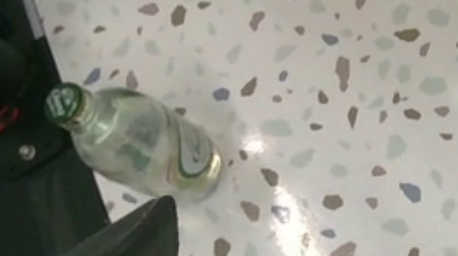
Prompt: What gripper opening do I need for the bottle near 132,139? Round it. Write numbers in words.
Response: Six centimetres

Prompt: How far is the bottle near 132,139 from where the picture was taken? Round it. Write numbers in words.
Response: Forty-five centimetres

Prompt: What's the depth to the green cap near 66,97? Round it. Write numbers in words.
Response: Forty-two centimetres

